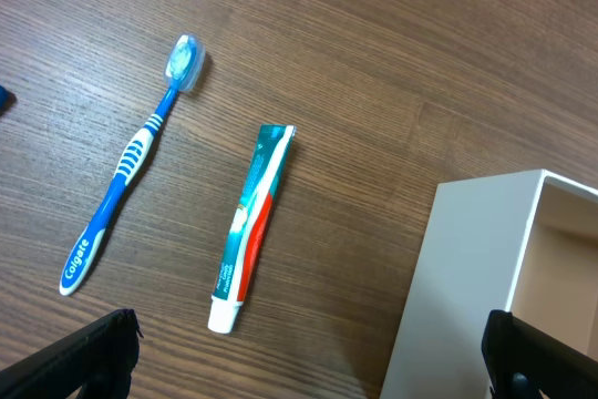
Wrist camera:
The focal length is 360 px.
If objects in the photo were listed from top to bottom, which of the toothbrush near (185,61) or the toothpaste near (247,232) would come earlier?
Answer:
the toothbrush
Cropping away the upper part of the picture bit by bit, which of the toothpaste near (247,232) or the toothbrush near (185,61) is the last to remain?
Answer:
the toothpaste
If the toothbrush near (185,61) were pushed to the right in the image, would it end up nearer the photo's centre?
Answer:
yes
